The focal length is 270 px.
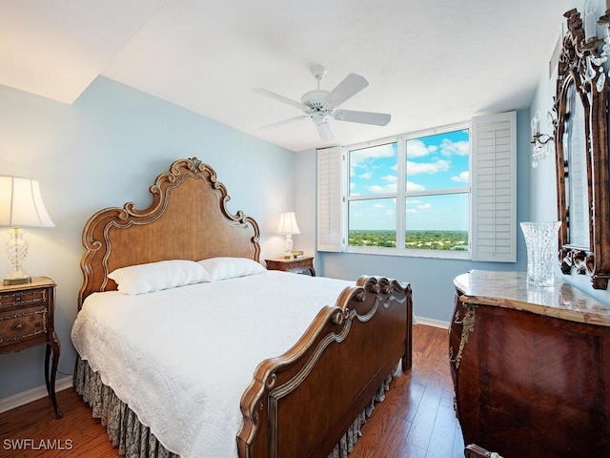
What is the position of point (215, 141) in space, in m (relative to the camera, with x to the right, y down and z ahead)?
(-1.09, -1.06, 3.28)

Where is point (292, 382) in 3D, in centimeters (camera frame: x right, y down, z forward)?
(-5, 60, 105)

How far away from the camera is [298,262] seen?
389 centimetres

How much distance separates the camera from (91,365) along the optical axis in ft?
5.84

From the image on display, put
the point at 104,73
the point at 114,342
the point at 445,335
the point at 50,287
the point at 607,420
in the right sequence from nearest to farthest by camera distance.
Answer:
1. the point at 607,420
2. the point at 114,342
3. the point at 50,287
4. the point at 104,73
5. the point at 445,335

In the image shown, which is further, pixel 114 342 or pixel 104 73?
pixel 104 73

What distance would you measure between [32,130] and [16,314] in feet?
4.41

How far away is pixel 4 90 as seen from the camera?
1906mm

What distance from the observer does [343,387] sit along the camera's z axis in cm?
143

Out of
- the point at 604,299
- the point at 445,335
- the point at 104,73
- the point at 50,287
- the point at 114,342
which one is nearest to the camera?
the point at 604,299

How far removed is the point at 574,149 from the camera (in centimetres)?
143

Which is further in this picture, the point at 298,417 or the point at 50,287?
the point at 50,287

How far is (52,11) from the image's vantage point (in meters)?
1.32

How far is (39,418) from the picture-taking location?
1.80 meters

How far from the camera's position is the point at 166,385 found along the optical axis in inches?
43.4

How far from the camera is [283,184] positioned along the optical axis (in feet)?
14.2

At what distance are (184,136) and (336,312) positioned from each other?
8.59 ft

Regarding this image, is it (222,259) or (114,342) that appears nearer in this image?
(114,342)

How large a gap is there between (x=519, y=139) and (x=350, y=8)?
2.51 meters

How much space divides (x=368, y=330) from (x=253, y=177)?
8.95 ft

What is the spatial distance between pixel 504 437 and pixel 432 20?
2.25 m

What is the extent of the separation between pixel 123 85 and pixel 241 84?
3.60 feet

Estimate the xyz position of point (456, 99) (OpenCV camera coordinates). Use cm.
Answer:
(152, -130, 270)
